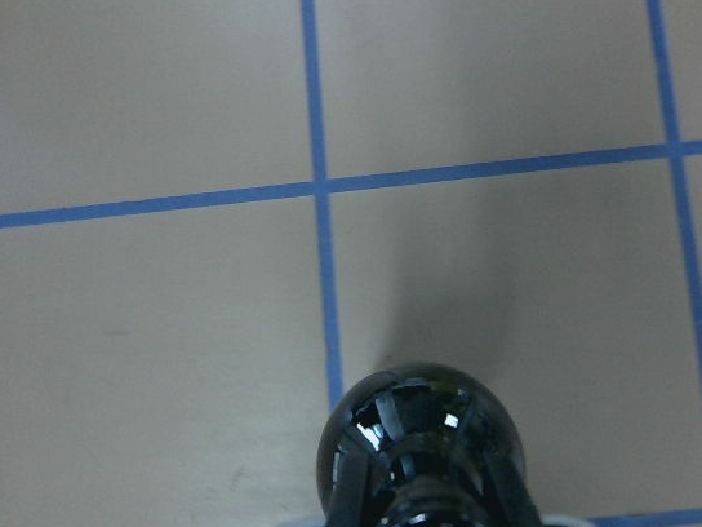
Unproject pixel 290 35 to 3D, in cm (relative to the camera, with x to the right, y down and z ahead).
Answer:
(-4.2, -16.2, 43.0)

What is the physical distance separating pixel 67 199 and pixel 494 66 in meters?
0.313

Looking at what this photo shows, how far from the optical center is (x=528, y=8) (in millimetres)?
418

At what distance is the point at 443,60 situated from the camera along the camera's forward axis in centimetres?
41.8

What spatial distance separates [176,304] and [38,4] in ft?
0.807

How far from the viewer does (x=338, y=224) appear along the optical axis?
0.410 meters

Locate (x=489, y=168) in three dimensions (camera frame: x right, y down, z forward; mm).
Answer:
(95, -65, 406)

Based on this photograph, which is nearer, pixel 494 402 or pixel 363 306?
pixel 494 402

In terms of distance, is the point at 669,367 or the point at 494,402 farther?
the point at 669,367

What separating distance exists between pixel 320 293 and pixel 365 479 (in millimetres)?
265

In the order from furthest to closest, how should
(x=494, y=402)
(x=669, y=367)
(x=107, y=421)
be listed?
(x=107, y=421)
(x=669, y=367)
(x=494, y=402)

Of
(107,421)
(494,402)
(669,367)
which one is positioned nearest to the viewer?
(494,402)

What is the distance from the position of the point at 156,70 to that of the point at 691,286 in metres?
0.398

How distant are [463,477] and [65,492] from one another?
35.0 cm

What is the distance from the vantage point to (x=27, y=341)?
1.372ft

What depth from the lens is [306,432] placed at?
395 mm

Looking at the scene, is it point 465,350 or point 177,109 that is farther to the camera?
point 177,109

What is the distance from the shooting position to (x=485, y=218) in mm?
402

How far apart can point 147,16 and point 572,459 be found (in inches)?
16.76

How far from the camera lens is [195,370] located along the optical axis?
40.6 cm

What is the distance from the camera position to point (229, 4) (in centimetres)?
43.7

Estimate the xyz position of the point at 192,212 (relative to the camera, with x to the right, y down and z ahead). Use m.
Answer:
(-0.109, -0.035, 0.420)

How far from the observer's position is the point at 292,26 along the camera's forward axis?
0.431m
